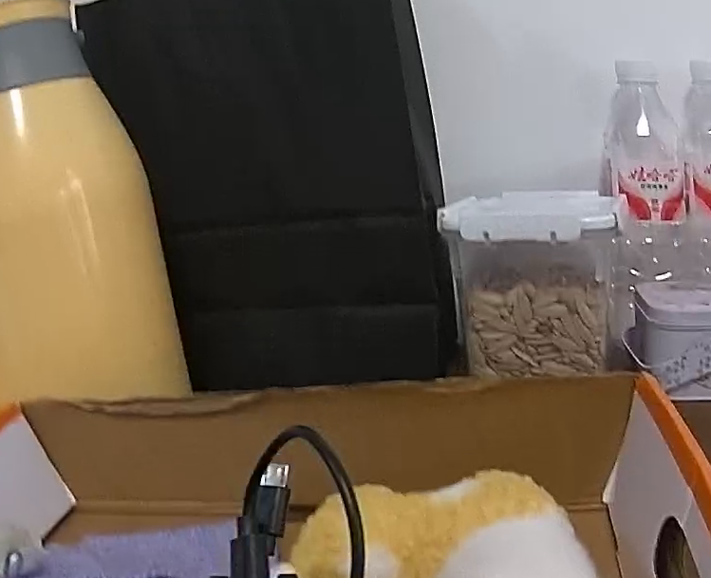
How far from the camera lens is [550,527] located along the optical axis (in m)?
0.21

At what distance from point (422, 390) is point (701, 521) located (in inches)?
5.73

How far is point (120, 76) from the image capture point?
0.51 m

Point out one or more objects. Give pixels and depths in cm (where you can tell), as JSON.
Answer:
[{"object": "purple cloth", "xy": [117, 571], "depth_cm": 20.4}, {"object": "black USB cable", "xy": [271, 510]}, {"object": "yellow-and-white plush toy", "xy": [477, 557], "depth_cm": 19.4}]

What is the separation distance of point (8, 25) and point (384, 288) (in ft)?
1.00

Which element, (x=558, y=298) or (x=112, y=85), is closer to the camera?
(x=558, y=298)

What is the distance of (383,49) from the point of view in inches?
17.54

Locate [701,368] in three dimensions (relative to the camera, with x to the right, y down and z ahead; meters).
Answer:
(0.230, 0.042, 0.427)

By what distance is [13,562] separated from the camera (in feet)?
0.75

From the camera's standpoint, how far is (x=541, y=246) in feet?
1.43

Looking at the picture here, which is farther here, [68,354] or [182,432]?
[68,354]

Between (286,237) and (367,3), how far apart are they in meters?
0.17

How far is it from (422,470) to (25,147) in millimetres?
291

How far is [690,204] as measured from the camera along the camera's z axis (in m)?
0.49

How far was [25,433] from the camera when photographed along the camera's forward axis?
34.9 centimetres

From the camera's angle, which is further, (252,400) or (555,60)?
(555,60)

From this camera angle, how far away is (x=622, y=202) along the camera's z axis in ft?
1.53

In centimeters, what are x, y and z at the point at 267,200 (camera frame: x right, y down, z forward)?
(-6.1, -6.4, 50.2)
